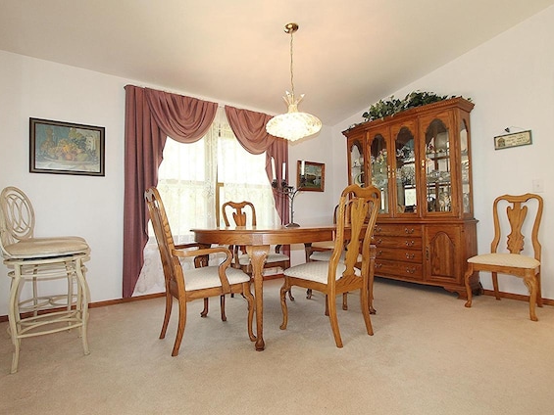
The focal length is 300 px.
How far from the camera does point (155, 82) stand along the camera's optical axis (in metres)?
3.23

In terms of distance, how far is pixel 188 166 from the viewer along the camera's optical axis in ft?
11.3

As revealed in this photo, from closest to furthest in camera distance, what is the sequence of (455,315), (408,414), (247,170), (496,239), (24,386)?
(408,414)
(24,386)
(455,315)
(496,239)
(247,170)

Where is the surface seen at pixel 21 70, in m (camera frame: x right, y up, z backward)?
(-2.24, 1.20, -2.63)

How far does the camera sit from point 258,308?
189cm

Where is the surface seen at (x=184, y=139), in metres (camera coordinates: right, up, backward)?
(-1.01, 0.75, -3.32)

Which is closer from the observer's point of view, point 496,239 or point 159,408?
point 159,408

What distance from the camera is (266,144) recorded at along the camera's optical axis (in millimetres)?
3967

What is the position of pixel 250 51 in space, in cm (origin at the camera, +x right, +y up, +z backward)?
(-25, 148, -288)

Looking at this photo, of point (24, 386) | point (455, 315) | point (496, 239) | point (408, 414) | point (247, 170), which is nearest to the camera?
point (408, 414)

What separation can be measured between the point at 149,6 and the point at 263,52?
1.06 metres

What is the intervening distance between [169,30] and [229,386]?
262 cm

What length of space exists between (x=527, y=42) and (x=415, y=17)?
1231 millimetres

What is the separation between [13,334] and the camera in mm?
1641

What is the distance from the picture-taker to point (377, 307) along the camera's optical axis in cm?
274

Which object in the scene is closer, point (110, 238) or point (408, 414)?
point (408, 414)

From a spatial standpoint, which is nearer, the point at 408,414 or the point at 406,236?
the point at 408,414

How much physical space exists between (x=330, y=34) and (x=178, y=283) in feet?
8.08

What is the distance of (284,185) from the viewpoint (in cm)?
265

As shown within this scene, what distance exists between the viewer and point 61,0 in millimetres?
2094

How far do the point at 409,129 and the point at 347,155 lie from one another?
3.28 ft

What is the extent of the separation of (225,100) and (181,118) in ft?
2.26

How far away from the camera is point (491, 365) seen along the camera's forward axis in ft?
5.39
